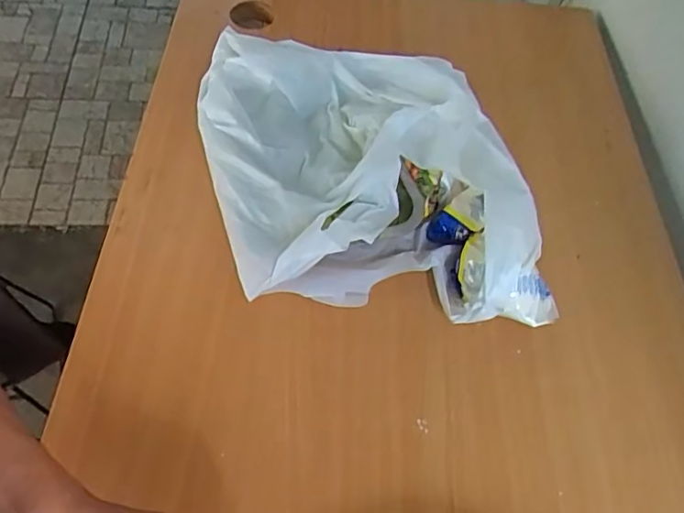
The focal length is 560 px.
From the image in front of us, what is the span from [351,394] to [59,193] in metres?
1.486

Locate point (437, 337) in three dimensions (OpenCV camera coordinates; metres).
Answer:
(0.088, 0.074, 0.509)

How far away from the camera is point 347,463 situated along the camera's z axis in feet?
1.527

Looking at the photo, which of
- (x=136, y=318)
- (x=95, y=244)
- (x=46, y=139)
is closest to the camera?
(x=136, y=318)

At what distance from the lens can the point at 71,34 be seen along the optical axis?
2248 millimetres

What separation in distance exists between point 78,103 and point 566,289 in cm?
185.7

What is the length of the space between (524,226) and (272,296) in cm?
24.3

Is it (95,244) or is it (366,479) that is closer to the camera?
(366,479)

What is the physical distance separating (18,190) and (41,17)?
3.256ft

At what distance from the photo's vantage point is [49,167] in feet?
5.687

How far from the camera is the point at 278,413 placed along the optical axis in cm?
48.1

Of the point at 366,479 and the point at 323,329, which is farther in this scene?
the point at 323,329

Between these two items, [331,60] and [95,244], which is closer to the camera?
[331,60]

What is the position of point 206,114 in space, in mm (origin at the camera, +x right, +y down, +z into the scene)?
(-148, -155, 608)

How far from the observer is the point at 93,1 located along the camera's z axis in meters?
2.460

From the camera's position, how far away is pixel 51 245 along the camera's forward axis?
160.3 cm

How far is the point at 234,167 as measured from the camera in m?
0.568

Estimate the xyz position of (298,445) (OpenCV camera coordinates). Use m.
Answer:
(-0.037, 0.160, 0.472)

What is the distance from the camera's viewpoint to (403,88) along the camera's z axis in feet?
2.050

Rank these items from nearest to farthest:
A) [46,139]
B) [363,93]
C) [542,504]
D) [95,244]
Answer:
[542,504]
[363,93]
[95,244]
[46,139]

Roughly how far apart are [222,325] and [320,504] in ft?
0.569

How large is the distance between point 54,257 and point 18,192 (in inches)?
10.95

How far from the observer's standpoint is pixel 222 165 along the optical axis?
571mm
